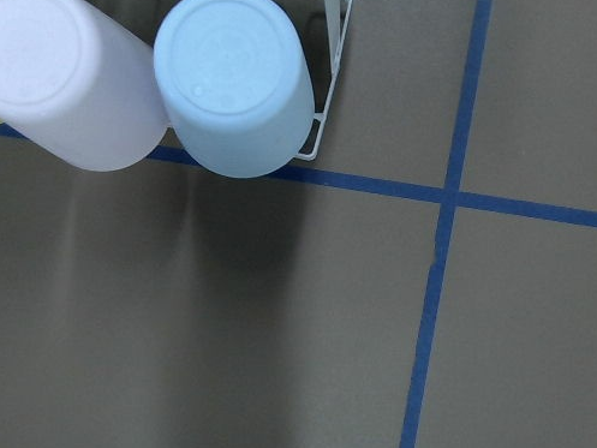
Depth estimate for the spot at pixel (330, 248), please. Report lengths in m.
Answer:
Roughly 0.366 metres.
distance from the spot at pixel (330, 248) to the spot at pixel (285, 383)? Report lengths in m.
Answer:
Roughly 0.096 metres.
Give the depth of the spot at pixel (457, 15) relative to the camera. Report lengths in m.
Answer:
Roughly 0.360 metres.
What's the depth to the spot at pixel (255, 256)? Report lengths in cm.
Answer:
Roughly 37.0 centimetres.
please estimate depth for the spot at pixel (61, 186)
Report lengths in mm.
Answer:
Roughly 381 millimetres.
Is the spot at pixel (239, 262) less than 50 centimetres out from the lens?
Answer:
Yes.
